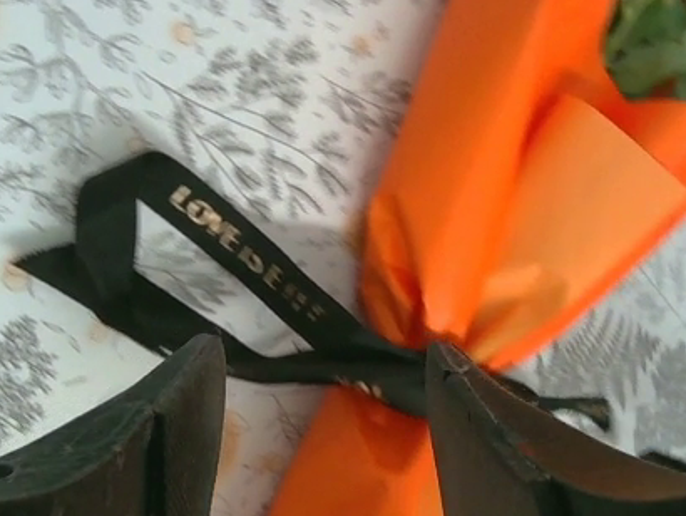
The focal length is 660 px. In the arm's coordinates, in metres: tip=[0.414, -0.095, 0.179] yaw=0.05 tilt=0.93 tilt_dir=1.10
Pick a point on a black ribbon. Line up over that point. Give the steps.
Black ribbon: at (92, 268)
Spot straight below the gripper: (118, 281)
Gap right in the picture ≈ -0.012 m
Gap up in the picture ≈ 0.006 m
Picture right, in the arm's axes = (cos(yaw), sin(yaw)) = (cos(0.05), sin(0.05)) = (0.999, 0.050)
Picture up, in the arm's axes = (-sin(yaw), cos(yaw)) = (-0.050, 0.999)
Move = gap right × picture right + gap up × picture up = -0.012 × (0.999, 0.050) + 0.006 × (-0.050, 0.999) = (-0.012, 0.005) m
New position = tip + move = (0.414, -0.095) + (-0.012, 0.005) = (0.402, -0.090) m
Distance to move = √((-0.012)² + 0.005²) = 0.013 m
Lined up before the move (within 0.02 m)? 0.013 < 0.02, so yes
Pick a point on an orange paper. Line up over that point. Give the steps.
Orange paper: at (531, 183)
Spot straight below the gripper: (118, 281)
Gap right in the picture ≈ 0.187 m
Gap up in the picture ≈ 0.044 m
Picture right, in the arm's axes = (cos(yaw), sin(yaw)) = (cos(0.05), sin(0.05)) = (0.999, 0.050)
Picture up, in the arm's axes = (-sin(yaw), cos(yaw)) = (-0.050, 0.999)
Move = gap right × picture right + gap up × picture up = 0.187 × (0.999, 0.050) + 0.044 × (-0.050, 0.999) = (0.185, 0.053) m
New position = tip + move = (0.414, -0.095) + (0.185, 0.053) = (0.599, -0.042) m
Distance to move = √(0.185² + 0.053²) = 0.192 m
Lined up before the move (within 0.02 m)? 0.192 ≥ 0.02, so no
